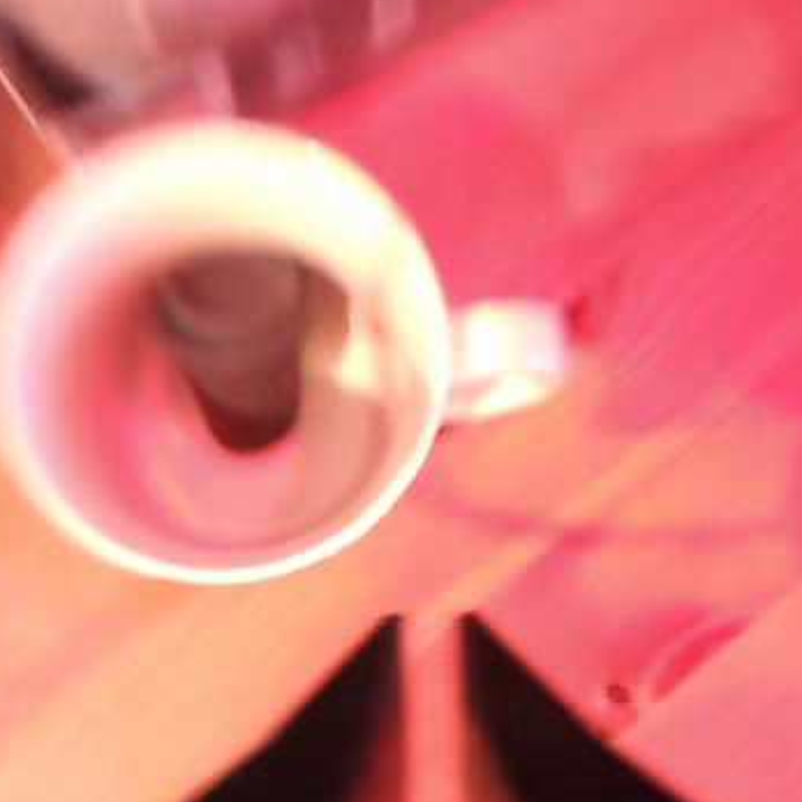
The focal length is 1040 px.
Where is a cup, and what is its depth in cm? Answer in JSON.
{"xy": [105, 440], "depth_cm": 22.8}
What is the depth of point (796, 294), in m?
0.279
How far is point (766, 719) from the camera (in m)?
0.263
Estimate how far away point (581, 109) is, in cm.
28.2
